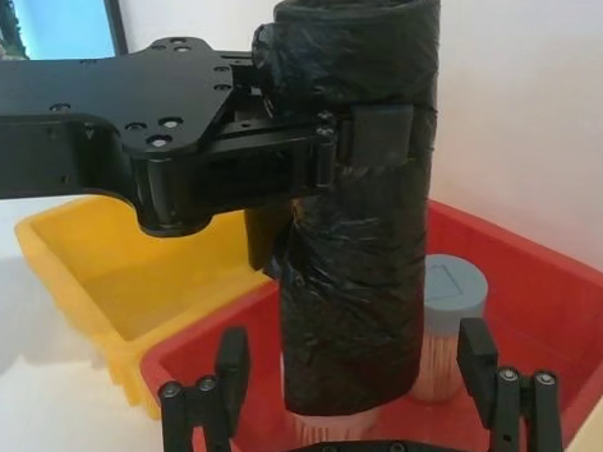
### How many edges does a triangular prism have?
A triangular prism has nine edges.

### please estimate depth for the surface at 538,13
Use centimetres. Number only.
32.5

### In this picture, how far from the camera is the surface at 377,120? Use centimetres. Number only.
15.3

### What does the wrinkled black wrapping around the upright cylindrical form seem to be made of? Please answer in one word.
Plastic

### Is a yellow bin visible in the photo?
Yes, it is.

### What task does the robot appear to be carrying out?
Picking or sorting containers

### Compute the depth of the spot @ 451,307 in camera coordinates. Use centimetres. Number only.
27.4

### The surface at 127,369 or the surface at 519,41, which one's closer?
surface at 127,369

